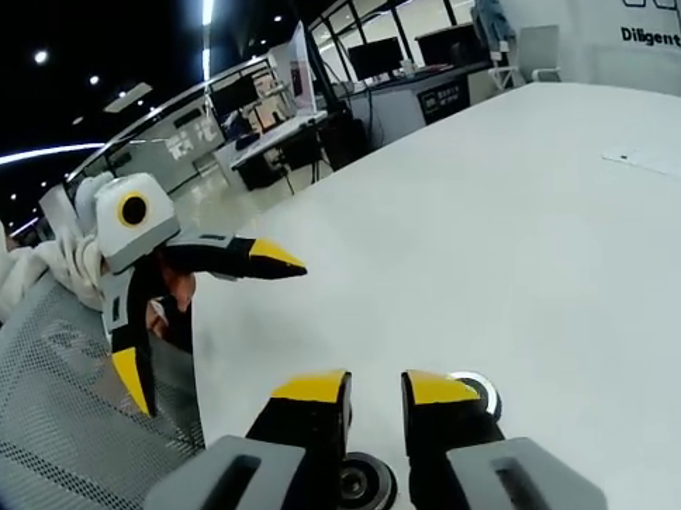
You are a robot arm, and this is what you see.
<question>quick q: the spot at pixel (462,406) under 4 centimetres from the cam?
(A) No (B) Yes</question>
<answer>(A)</answer>
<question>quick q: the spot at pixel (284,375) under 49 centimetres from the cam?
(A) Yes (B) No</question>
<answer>(A)</answer>
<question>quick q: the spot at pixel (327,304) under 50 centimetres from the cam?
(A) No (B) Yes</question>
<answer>(B)</answer>
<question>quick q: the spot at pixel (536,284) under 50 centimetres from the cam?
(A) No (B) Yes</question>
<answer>(B)</answer>
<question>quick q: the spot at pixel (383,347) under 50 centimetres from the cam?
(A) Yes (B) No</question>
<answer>(A)</answer>
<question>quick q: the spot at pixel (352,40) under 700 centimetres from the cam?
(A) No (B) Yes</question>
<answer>(B)</answer>
